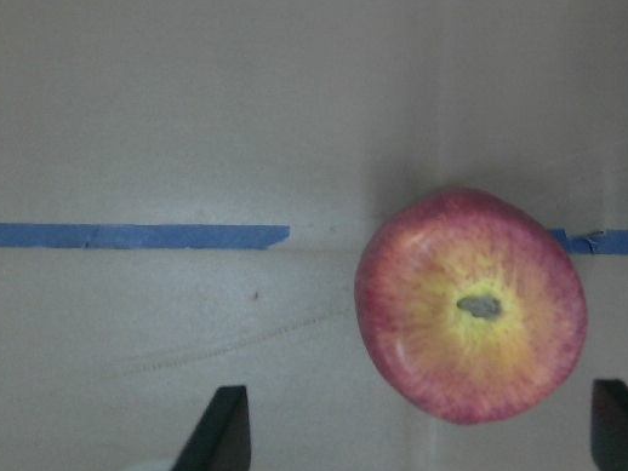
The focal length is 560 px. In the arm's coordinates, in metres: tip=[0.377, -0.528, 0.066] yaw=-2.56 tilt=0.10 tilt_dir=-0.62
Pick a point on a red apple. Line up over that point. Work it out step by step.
Red apple: at (469, 304)
Where the gripper would land: (415, 384)
Gap right in the picture: about 0.017 m
Gap up in the picture: about 0.024 m
Picture right, in the arm's axes = (cos(yaw), sin(yaw)) = (cos(-2.56), sin(-2.56)) = (-0.836, -0.549)
Picture up, in the arm's axes = (-sin(yaw), cos(yaw)) = (0.549, -0.836)
Move = gap right * picture right + gap up * picture up = 0.017 * (-0.836, -0.549) + 0.024 * (0.549, -0.836) = (-0.001, -0.029) m
Goal = tip + move = (0.377, -0.528) + (-0.001, -0.029) = (0.376, -0.557) m
Length of the move = sqrt((-0.001)^2 + (-0.029)^2) = 0.029 m
Lined up before moving (within 0.02 m)? 0.029 >= 0.02, so no
